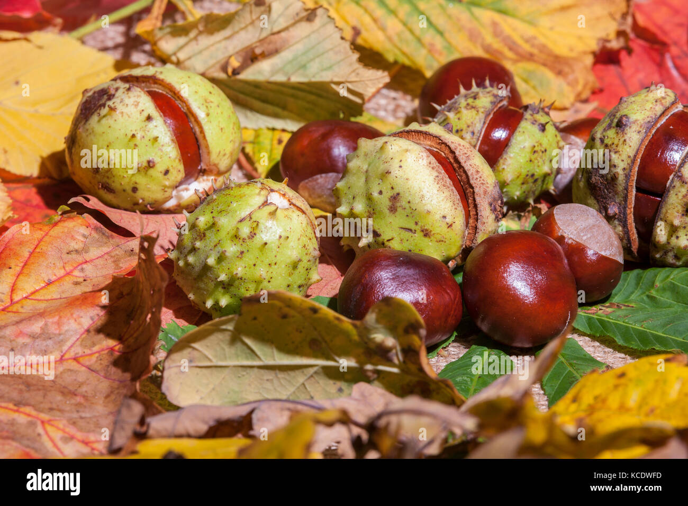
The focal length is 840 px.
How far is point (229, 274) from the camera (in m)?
0.239
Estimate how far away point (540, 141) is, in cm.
29.5
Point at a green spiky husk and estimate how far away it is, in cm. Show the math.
Location: (148, 138)
Endpoints: (66, 160), (236, 115)
Span in the image = sqrt((236 - 66)^2 + (160 - 115)^2) = 176 px
True span: about 5.7 cm
Distance from the camera = focal length * true span / span in the image = 840 * 5.7 / 176 = 27.2 cm
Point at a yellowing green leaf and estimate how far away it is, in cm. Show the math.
Location: (300, 355)
Endpoints: (166, 359), (424, 349)
Span in the image = sqrt((424 - 166)^2 + (359 - 349)^2) = 258 px
True span: about 6.2 cm
Distance from the camera = focal length * true span / span in the image = 840 * 6.2 / 258 = 20.2 cm
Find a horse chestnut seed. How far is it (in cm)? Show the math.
Location: (405, 286)
Endpoints: (345, 274), (461, 304)
Span in the image = sqrt((461 - 345)^2 + (304 - 274)^2) = 120 px
True span: about 3.3 cm
Distance from the camera = focal length * true span / span in the image = 840 * 3.3 / 120 = 23.1 cm
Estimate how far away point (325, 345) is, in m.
0.204
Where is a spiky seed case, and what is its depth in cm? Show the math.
Location: (246, 246)
Endpoints: (174, 278), (312, 215)
Span in the image = sqrt((312 - 174)^2 + (278 - 215)^2) = 152 px
True span: about 4.4 cm
Distance from the camera = focal length * true span / span in the image = 840 * 4.4 / 152 = 24.3 cm
